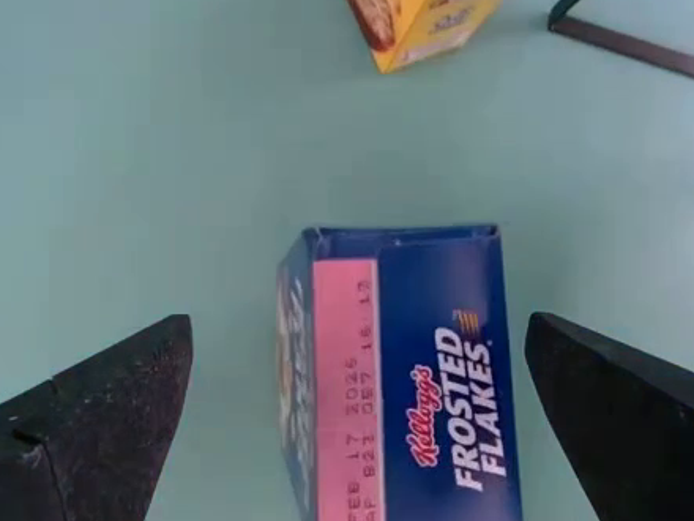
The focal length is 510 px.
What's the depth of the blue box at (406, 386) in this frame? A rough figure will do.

~10 centimeters

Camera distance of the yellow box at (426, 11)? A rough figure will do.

~19 centimeters

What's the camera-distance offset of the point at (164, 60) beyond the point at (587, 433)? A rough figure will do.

~14 centimeters

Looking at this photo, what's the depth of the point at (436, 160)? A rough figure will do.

~24 centimeters

